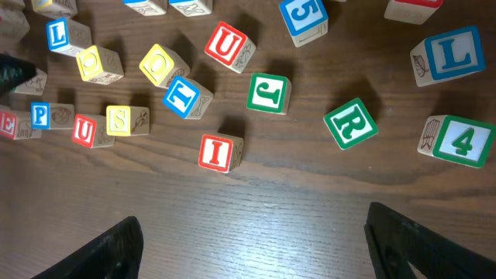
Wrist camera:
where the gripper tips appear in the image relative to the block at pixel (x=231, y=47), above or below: below
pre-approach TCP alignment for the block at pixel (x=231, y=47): left by 13 mm, then up by 53 mm
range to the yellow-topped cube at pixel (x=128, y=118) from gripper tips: 199 mm
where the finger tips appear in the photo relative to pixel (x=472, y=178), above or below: below
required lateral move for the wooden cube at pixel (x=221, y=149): left
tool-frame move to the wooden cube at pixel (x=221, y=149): left by 22 mm, then down by 29 mm, then forward by 124 mm
